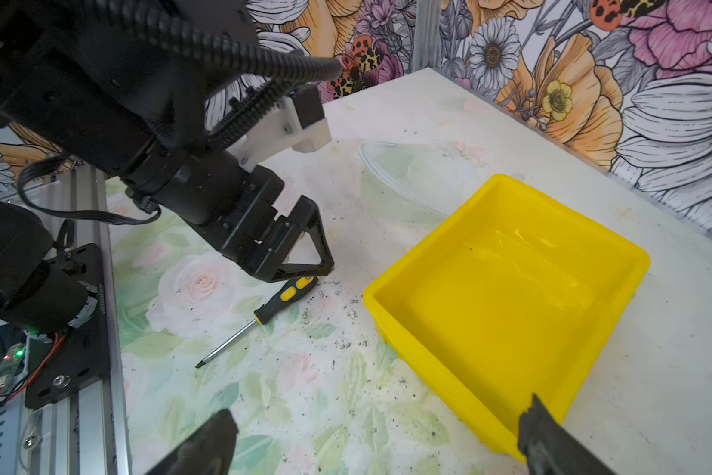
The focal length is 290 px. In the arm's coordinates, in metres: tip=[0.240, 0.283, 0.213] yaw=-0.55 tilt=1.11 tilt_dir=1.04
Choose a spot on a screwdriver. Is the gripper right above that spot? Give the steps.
Screwdriver: pixel (296, 290)
Going straight down, the gripper lands at: (382, 463)
Error right in the picture ≈ -0.101 m
Error up in the picture ≈ 0.160 m
Picture right, in the arm's axes = (cos(yaw), sin(yaw)) = (cos(-0.55), sin(-0.55)) = (0.853, -0.523)
Picture up, in the arm's axes = (-sin(yaw), cos(yaw)) = (0.523, 0.853)
Move = error right × picture right + error up × picture up = -0.101 × (0.853, -0.523) + 0.160 × (0.523, 0.853) = (-0.002, 0.189) m
Goal = tip + move = (0.240, 0.283) + (-0.002, 0.189) = (0.238, 0.472) m
Length of the move = √((-0.002)² + 0.189²) = 0.189 m
Lined up (within 0.02 m)? 0.189 ≥ 0.02, so no
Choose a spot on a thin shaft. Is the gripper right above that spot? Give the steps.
Thin shaft: pixel (253, 322)
Going straight down, the gripper lands at: (382, 463)
Error right in the picture ≈ -0.149 m
Error up in the picture ≈ 0.128 m
Picture right, in the arm's axes = (cos(yaw), sin(yaw)) = (cos(-0.55), sin(-0.55)) = (0.853, -0.523)
Picture up, in the arm's axes = (-sin(yaw), cos(yaw)) = (0.523, 0.853)
Move = error right × picture right + error up × picture up = -0.149 × (0.853, -0.523) + 0.128 × (0.523, 0.853) = (-0.060, 0.187) m
Goal = tip + move = (0.240, 0.283) + (-0.060, 0.187) = (0.180, 0.470) m
Length of the move = √((-0.060)² + 0.187²) = 0.196 m
Lined up (within 0.02 m)? 0.196 ≥ 0.02, so no
